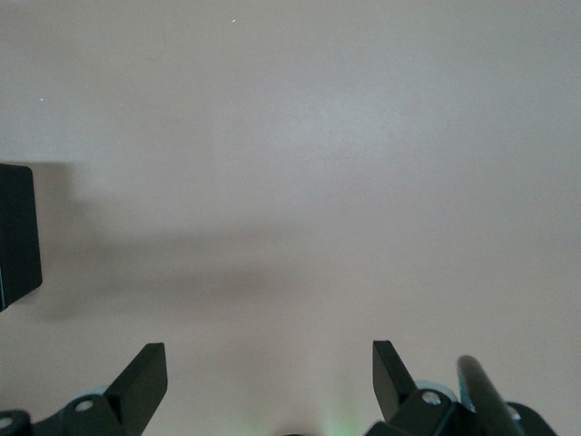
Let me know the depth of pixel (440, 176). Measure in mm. 628 mm
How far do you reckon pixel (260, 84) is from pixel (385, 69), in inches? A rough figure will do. 9 in
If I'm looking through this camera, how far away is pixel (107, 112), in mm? 612 mm
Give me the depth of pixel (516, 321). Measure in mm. 666 mm
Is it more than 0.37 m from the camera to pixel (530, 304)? yes
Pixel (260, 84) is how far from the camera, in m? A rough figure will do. 0.61 m
